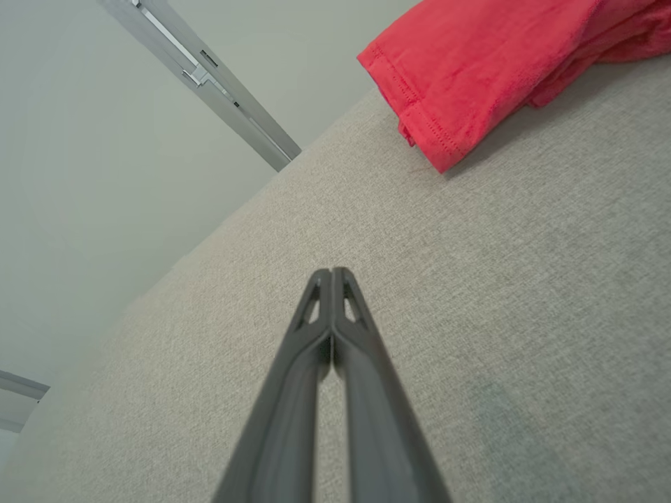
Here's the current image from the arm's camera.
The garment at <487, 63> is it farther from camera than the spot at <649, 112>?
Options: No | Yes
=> Yes
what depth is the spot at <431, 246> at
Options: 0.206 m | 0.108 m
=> 0.206 m
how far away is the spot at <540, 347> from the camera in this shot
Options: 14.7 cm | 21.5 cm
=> 14.7 cm
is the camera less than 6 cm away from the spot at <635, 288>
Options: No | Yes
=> No
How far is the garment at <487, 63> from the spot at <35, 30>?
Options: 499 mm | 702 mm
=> 702 mm
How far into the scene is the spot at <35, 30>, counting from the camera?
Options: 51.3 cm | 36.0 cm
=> 51.3 cm
